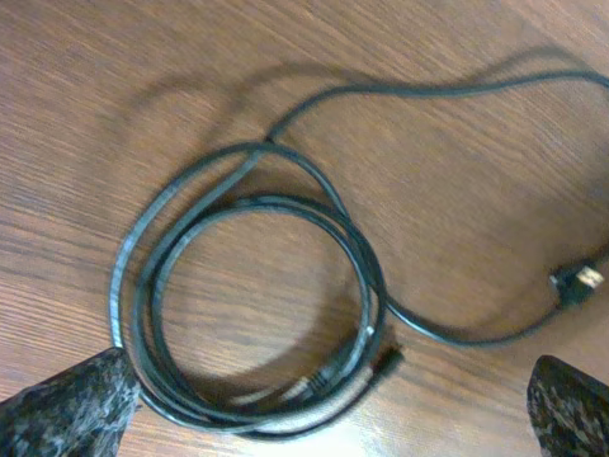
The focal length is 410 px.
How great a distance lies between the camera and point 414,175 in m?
0.27

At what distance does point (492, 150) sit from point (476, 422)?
0.645 feet

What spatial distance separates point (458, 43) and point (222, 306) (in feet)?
0.75

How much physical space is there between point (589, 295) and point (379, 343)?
17.0 centimetres

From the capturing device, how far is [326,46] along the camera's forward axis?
247 millimetres

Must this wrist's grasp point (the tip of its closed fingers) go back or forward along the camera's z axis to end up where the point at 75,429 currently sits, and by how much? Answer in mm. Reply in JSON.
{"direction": "back", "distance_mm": 18}

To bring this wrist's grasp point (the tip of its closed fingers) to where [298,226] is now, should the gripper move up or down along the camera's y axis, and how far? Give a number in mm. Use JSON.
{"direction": "up", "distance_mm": 35}

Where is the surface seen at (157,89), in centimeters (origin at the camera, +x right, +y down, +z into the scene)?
(-7.7, -7.3, 22.4)

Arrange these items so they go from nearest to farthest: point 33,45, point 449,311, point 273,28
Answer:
point 33,45, point 273,28, point 449,311

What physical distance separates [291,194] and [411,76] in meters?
0.11

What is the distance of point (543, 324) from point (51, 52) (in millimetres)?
356

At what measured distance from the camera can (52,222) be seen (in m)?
0.21

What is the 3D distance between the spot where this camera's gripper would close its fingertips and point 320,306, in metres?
0.16

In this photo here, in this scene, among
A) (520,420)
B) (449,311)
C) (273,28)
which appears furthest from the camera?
(520,420)

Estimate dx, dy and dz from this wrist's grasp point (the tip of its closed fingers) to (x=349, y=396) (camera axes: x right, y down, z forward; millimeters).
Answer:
(21, 73, 165)

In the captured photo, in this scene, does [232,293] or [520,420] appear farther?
[520,420]

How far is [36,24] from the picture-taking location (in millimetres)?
209

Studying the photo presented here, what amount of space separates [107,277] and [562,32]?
35.0cm

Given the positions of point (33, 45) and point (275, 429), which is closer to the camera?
point (33, 45)

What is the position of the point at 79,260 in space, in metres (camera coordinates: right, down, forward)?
(-0.114, 0.016, 0.219)

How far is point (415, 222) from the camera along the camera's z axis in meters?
0.27

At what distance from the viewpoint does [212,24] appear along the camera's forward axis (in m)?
0.23

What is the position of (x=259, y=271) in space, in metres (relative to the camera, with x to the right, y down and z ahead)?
(-0.025, 0.025, 0.242)

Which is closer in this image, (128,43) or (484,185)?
(128,43)

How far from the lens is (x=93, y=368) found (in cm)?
8.4

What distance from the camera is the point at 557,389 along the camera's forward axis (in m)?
0.08

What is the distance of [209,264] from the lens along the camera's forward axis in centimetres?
23.5
